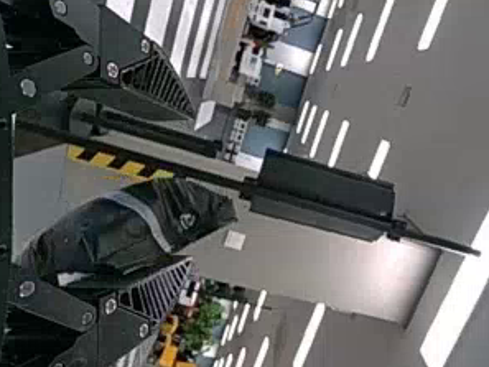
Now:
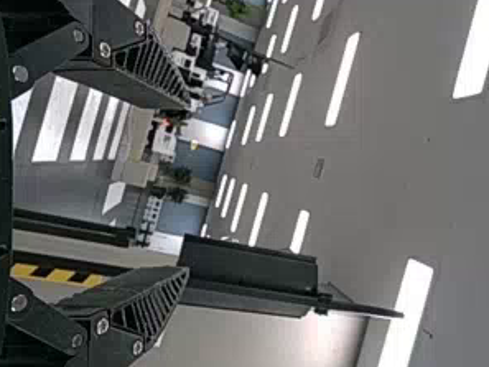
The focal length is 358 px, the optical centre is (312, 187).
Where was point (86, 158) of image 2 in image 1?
[180, 75]
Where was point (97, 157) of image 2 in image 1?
[190, 74]
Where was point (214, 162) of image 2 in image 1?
[297, 87]
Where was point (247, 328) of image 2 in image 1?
[319, 245]
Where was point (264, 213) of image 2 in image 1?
[343, 140]
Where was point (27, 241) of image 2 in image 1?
[133, 145]
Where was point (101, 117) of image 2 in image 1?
[193, 36]
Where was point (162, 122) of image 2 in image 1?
[249, 43]
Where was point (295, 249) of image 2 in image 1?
[373, 175]
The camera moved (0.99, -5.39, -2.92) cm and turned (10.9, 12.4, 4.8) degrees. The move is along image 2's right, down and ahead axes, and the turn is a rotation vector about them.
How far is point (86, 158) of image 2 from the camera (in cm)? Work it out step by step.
Same point in image 1: (180, 75)
Lens distortion: small
Without the rotation = (180, 75) rotated by (-10.9, -12.4, -4.8) degrees = (83, 154)
Disparity in y = 154 - 158 = -4 px, too small to triangulate
Depth by eye: about 417.5 cm
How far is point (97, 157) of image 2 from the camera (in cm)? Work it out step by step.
Same point in image 1: (190, 74)
Lens distortion: small
Without the rotation = (190, 74) rotated by (-10.9, -12.4, -4.8) degrees = (95, 152)
Disparity in y = 152 - 157 = -5 px, too small to triangulate
Depth by eye: about 466.6 cm
